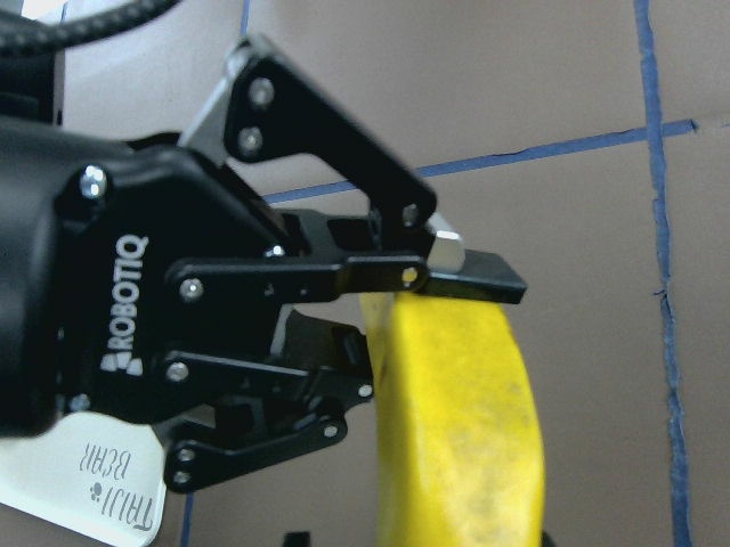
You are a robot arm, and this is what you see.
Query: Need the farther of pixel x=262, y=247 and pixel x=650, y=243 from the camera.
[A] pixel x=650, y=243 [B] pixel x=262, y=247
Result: A
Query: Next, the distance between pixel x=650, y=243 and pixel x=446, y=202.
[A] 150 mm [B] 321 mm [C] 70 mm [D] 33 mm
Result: A
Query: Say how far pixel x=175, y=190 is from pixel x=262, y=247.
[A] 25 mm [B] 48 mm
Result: A
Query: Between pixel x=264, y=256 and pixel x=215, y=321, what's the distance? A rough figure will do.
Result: 21 mm
